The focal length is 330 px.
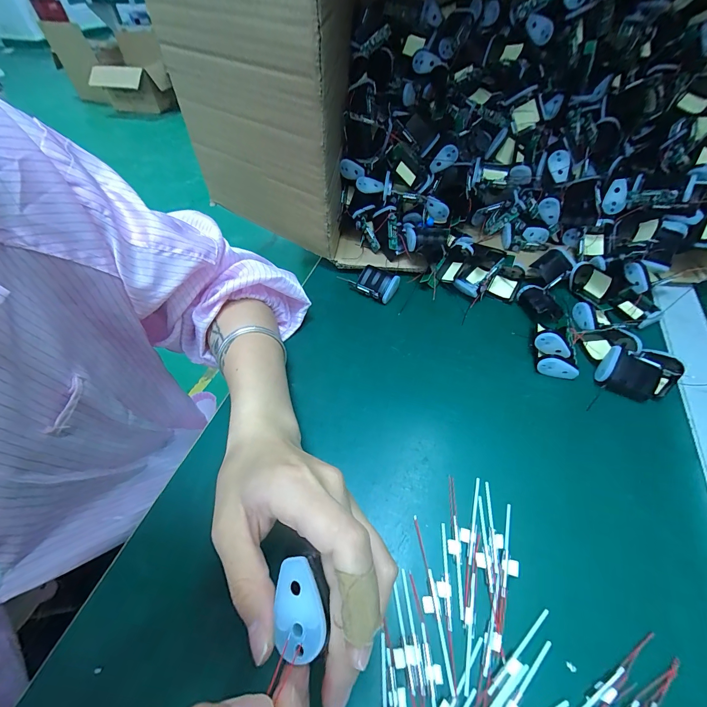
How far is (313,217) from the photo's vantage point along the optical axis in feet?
1.223

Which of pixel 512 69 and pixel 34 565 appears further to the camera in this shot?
pixel 512 69

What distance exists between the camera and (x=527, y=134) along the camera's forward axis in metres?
0.412

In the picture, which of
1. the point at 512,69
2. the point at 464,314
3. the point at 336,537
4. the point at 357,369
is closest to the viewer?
the point at 336,537

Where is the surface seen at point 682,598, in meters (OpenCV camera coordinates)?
(0.213, 0.159, 0.217)

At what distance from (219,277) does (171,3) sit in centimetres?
26.7

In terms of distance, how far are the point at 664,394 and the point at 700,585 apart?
6.05 inches

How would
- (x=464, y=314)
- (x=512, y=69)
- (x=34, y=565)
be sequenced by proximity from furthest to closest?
(x=512, y=69) > (x=464, y=314) > (x=34, y=565)

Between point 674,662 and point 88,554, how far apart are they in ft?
1.270

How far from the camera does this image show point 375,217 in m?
0.417

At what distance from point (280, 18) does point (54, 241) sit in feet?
0.784

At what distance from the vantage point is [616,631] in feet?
0.681

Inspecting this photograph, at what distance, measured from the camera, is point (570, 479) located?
0.878 ft

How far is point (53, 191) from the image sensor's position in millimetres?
201

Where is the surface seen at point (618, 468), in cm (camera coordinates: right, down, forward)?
(21.6, 9.3, 27.2)

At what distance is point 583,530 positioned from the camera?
0.803ft

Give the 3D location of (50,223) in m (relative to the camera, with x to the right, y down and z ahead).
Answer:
(-0.183, -0.078, 0.202)

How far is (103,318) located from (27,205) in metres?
0.084

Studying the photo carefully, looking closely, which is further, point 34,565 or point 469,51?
point 469,51

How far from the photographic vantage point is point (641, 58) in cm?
39.9

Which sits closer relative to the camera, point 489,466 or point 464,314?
point 489,466

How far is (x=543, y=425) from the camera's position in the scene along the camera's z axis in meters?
0.295

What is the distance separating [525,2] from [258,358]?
1.734 ft
